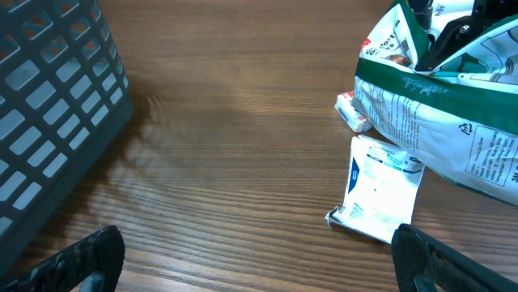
What's the spacing between the jaw tips and the small white packet @ (376,191)? Roughly is fine.
Answer:
21 centimetres
